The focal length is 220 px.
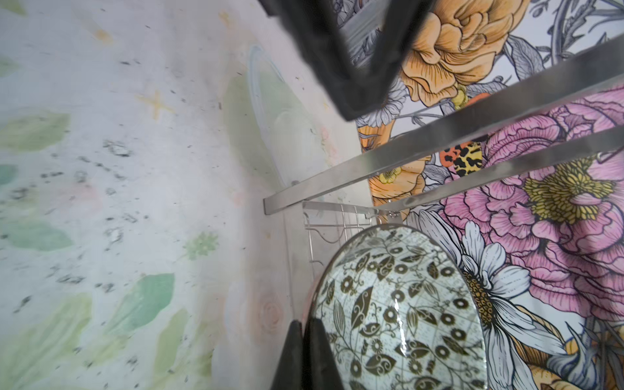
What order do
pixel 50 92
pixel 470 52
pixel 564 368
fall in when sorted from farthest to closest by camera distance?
pixel 470 52, pixel 564 368, pixel 50 92

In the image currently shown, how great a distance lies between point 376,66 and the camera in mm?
65

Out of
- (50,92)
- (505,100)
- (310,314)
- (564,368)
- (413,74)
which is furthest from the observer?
(413,74)

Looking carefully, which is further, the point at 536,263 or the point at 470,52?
the point at 470,52

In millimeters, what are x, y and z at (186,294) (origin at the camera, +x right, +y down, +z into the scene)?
(-116, 86, 196)

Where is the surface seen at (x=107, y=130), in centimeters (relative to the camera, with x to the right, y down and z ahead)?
(-17.6, -5.2, 18.9)

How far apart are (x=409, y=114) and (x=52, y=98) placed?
56.8cm

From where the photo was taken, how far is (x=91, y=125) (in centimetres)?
18.2

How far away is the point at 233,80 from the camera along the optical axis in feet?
1.009

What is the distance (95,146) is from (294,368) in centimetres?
22.6

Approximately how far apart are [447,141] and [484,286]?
391 mm

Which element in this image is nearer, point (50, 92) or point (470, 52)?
point (50, 92)

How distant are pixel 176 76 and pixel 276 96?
0.498 feet

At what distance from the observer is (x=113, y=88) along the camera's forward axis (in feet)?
0.659

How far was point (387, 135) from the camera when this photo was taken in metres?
0.560

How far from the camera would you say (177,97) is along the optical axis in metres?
0.243

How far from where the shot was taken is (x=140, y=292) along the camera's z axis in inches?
6.85

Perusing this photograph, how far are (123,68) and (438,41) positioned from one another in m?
0.571

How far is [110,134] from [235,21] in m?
0.254

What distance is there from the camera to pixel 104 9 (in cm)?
21.5

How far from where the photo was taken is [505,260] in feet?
1.301

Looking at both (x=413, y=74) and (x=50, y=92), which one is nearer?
(x=50, y=92)

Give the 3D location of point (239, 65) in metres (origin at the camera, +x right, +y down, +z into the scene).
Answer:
(-0.106, -0.174, 0.325)
